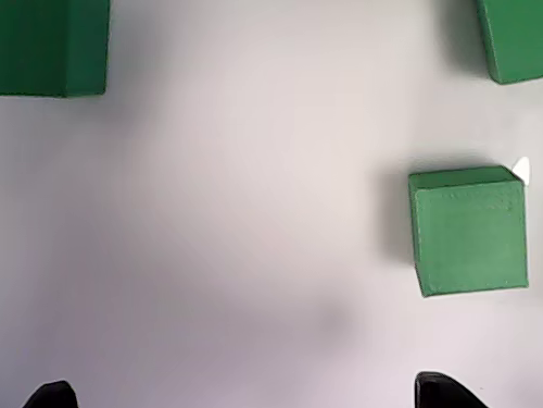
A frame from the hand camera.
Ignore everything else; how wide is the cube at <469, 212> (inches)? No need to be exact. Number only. 1
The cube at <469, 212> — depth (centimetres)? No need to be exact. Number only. 12
